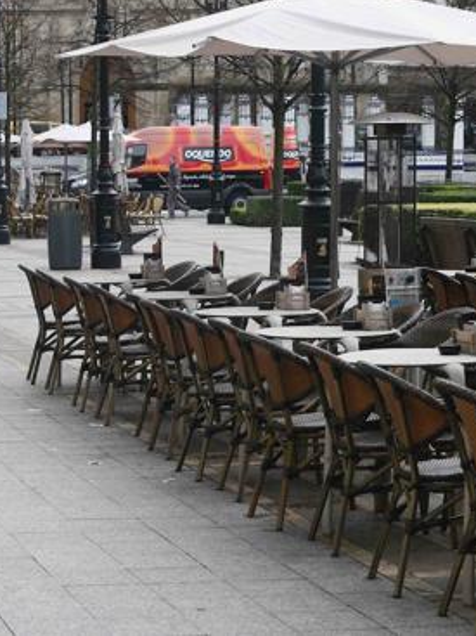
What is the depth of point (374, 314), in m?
12.680
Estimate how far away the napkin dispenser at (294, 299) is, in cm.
1421.9
